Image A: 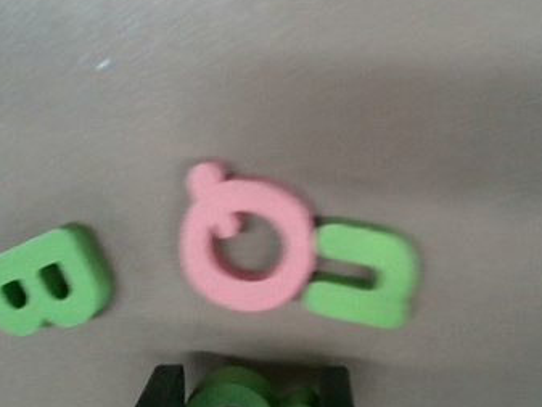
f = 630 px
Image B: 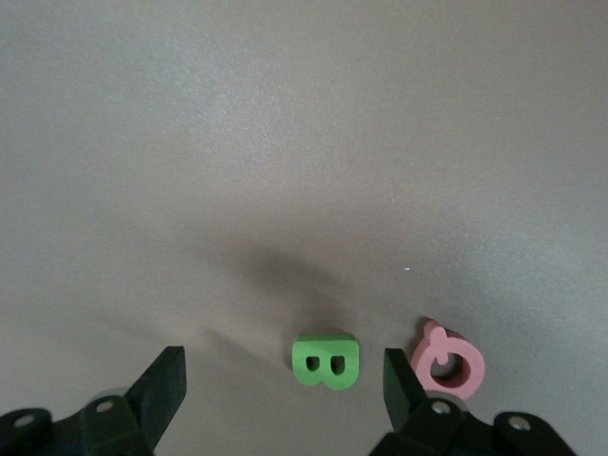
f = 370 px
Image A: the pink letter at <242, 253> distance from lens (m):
0.157
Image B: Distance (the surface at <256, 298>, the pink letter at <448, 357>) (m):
0.097
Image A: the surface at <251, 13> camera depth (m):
0.144
